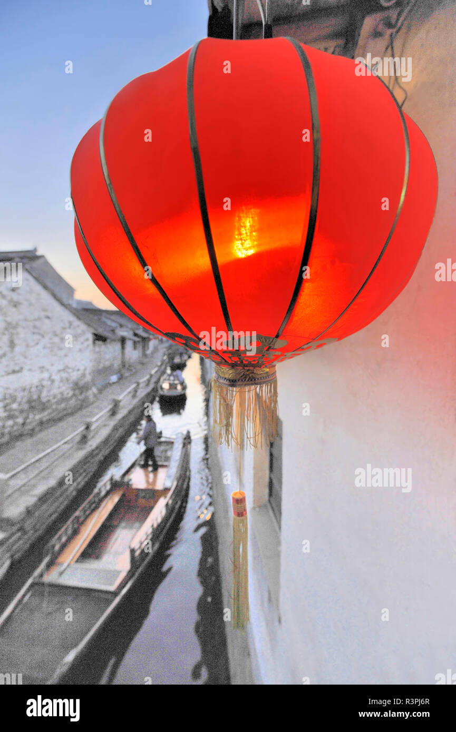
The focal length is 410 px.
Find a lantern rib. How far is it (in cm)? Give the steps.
Pixel: (313, 184)
Edges: (263, 354), (300, 44)
Size in pixels = √((300 - 263)² + (354 - 44)²) = 312 px
Physical size ≈ 43.8 cm
Depth = focal length · physical size / size in pixels = 410 · 43.8 / 312 = 57.6 cm
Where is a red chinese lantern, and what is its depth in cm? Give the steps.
Pixel: (253, 208)
Edges: (159, 334), (356, 65)
Size in pixels = √((356 - 159)² + (334 - 65)²) = 333 px
Physical size ≈ 49.3 cm
Depth = focal length · physical size / size in pixels = 410 · 49.3 / 333 = 60.7 cm
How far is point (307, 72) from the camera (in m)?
0.596
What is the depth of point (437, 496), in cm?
76.9
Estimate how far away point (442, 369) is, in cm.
77.0
